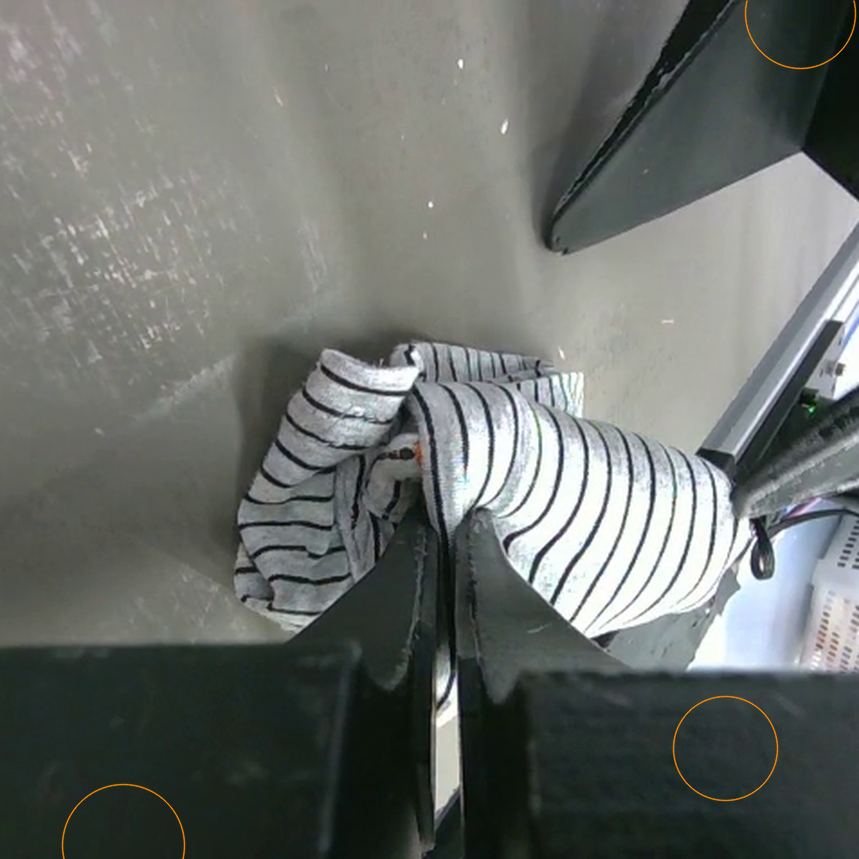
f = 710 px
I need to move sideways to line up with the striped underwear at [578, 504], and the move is 2.7 cm right.
